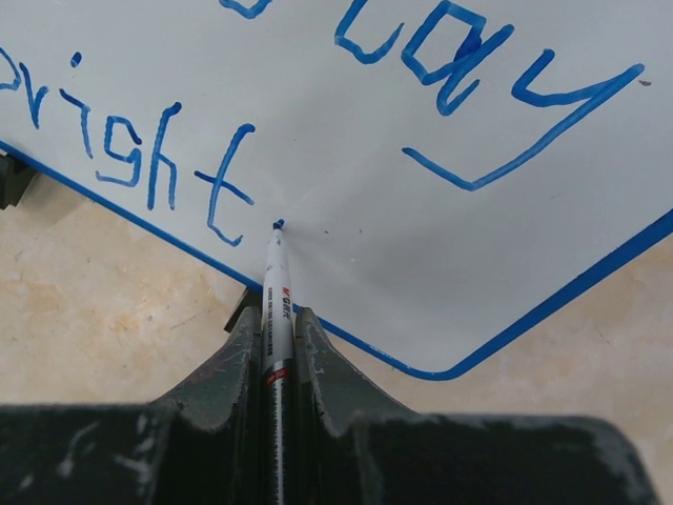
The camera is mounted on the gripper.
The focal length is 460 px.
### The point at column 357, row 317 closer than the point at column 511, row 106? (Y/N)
N

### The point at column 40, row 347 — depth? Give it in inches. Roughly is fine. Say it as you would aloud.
Ten inches

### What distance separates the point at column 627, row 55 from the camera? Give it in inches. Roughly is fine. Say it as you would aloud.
Five inches

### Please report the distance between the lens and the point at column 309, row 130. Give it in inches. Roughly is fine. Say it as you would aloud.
Six inches

